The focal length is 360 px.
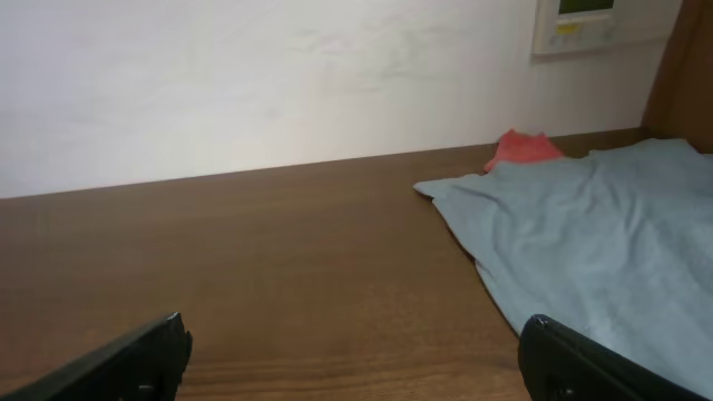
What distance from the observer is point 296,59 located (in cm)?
54.8

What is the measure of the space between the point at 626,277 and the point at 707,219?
105 mm

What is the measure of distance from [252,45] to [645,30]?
600mm

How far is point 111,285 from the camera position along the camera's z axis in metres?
0.389

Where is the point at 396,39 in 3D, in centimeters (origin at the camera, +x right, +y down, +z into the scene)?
(6.5, -24.1, 54.5)

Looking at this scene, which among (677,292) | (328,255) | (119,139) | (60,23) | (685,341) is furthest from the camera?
(119,139)

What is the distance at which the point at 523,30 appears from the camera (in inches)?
21.55

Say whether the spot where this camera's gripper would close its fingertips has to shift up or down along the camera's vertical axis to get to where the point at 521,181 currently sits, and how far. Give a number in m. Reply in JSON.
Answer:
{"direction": "up", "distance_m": 0.059}

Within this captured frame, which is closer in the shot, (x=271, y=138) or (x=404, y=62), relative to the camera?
(x=404, y=62)

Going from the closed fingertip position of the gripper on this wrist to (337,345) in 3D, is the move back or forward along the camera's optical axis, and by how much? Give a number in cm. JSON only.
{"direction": "forward", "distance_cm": 19.9}

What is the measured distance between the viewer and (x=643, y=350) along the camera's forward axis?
0.245 meters

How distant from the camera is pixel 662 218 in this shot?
34.5cm

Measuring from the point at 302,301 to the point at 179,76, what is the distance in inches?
16.19

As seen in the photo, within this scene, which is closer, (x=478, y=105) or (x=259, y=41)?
(x=259, y=41)

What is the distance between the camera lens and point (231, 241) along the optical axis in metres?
0.443

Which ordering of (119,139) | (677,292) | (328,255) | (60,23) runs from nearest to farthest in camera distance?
(677,292) < (328,255) < (60,23) < (119,139)

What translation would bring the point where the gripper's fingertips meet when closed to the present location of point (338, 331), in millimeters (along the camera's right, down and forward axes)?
(-13, 77, 211)

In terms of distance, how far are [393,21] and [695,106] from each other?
0.485 metres

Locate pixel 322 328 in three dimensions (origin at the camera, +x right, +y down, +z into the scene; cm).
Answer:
(-2.6, 11.1, 31.2)

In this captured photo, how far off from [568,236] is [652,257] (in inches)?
2.64

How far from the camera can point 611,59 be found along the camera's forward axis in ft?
1.899

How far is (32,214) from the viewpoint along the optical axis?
559mm

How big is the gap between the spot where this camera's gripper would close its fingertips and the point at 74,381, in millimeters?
58

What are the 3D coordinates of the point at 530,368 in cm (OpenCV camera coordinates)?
(4.5, 4.2, 9.0)

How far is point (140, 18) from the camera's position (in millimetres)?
506

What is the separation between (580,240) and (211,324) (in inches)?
14.29
